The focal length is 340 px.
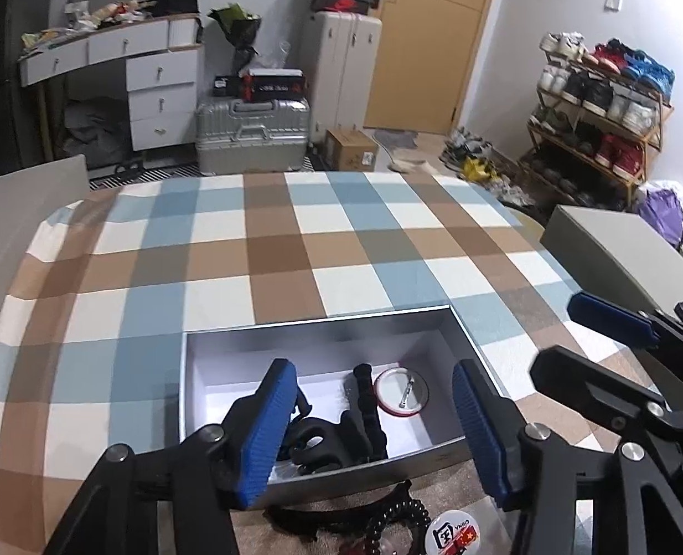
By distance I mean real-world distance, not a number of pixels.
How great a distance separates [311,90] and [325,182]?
3.902 feet

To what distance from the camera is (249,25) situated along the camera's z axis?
129.1 cm

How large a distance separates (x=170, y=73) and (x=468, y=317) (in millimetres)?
1545

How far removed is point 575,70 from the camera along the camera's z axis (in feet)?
3.461

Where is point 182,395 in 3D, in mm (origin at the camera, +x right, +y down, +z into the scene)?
(-84, 61, 158)

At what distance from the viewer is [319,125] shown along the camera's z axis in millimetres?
1506

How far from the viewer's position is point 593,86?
95.0cm

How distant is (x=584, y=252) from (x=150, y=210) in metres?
0.612

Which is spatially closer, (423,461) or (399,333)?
(423,461)

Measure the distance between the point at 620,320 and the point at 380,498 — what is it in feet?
0.573

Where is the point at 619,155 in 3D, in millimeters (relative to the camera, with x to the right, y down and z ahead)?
(1093, -500, 958)

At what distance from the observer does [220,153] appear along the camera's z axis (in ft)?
4.136

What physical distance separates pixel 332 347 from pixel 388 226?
228mm

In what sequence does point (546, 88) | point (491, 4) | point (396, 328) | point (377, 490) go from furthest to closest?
1. point (491, 4)
2. point (546, 88)
3. point (396, 328)
4. point (377, 490)

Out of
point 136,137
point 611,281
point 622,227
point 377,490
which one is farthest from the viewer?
point 136,137

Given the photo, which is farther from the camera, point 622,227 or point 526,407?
point 622,227

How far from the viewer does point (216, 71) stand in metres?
1.536

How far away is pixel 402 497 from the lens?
6.93 inches

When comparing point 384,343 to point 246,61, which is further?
point 246,61

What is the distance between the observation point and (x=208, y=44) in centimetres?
141.3

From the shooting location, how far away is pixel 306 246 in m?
0.370

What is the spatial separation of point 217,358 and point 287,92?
1.282 meters

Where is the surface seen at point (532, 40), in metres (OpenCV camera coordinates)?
(1.107, -1.458, 1.448)
